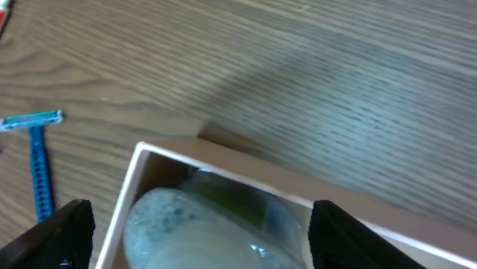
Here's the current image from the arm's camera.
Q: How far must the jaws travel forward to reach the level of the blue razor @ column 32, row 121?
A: 16.3 cm
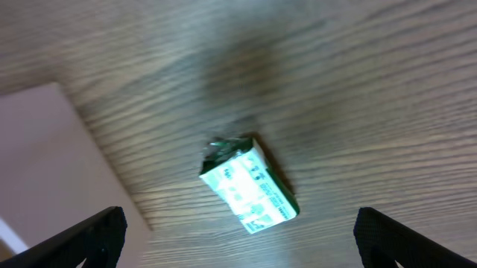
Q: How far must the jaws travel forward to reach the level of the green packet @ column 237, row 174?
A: 10.5 cm
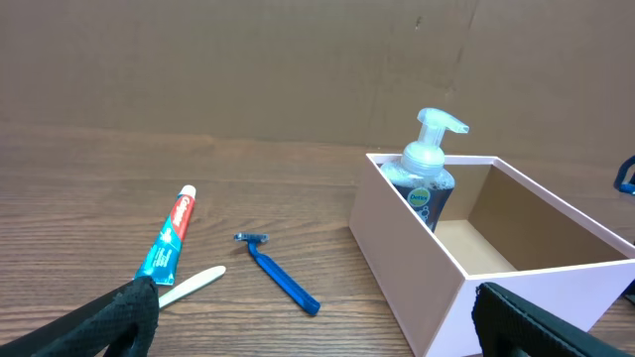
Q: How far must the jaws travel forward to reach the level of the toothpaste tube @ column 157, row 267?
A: 15.8 cm
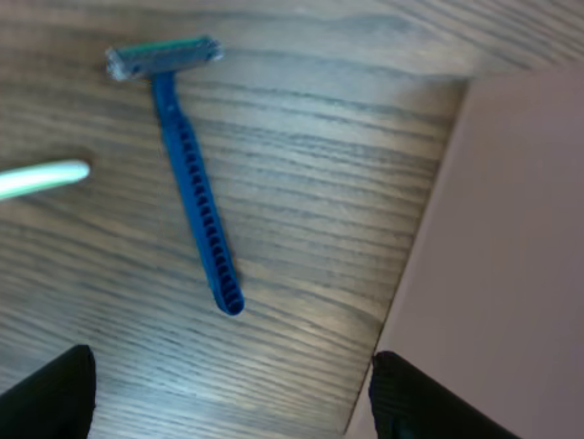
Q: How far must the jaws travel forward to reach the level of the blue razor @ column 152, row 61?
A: 9.0 cm
